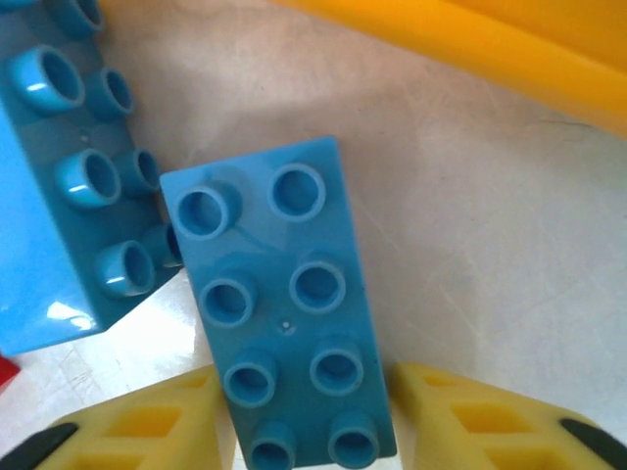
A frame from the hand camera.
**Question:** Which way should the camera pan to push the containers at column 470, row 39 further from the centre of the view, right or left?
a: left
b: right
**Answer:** a: left

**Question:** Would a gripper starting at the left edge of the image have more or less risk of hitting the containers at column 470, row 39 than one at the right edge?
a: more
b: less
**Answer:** b: less

